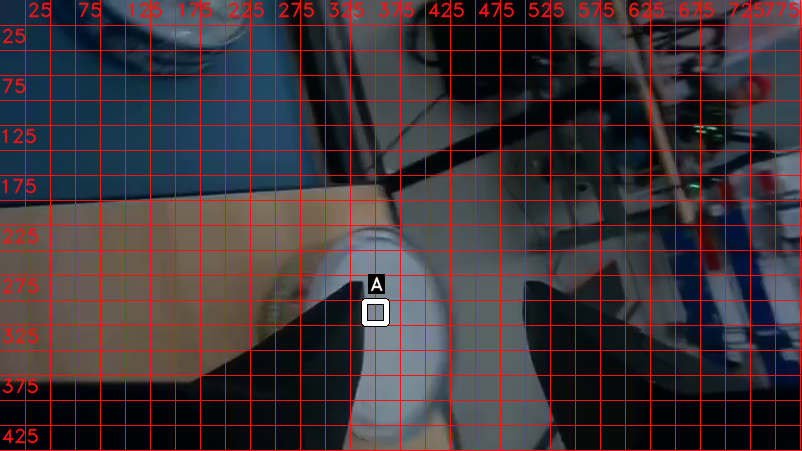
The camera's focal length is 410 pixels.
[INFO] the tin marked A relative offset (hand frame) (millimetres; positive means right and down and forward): [-22, +31, +43]
